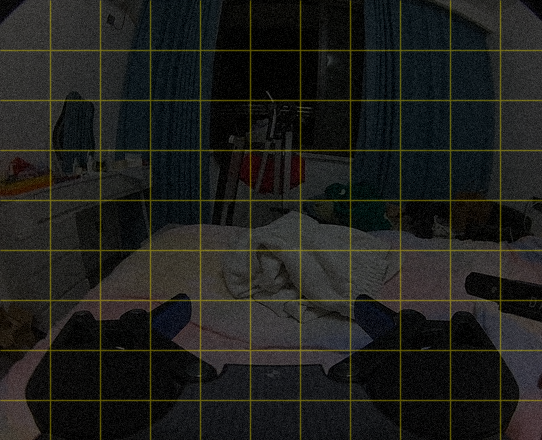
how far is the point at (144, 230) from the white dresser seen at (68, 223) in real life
Approximately 3.1 ft
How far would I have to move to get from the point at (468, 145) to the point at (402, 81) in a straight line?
Approximately 2.3 ft
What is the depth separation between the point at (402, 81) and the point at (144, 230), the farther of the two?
Approximately 1.8 ft
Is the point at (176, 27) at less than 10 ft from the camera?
Yes
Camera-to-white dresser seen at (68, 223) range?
Approximately 3.3 ft
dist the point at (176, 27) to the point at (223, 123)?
Approximately 3.4 ft
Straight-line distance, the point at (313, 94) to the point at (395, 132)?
Approximately 2.4 ft
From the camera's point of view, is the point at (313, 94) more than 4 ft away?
Yes
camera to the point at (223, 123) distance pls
Approximately 6.8 ft
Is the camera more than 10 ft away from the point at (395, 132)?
No
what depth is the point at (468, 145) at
Approximately 4.6 ft
